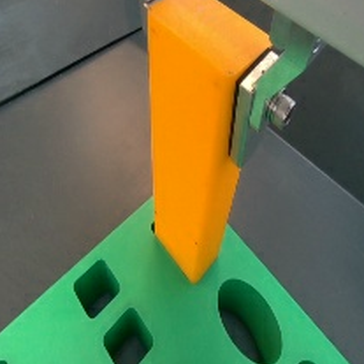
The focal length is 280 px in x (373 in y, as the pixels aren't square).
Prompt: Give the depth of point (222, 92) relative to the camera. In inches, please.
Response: 4.2 in

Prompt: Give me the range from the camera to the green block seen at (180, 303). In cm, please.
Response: 21.1 cm

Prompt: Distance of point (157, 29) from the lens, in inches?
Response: 4.6 in

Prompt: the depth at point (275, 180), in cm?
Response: 34.6 cm

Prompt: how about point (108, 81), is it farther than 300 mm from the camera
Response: Yes

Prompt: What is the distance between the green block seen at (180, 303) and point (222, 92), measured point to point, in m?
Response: 0.143 m

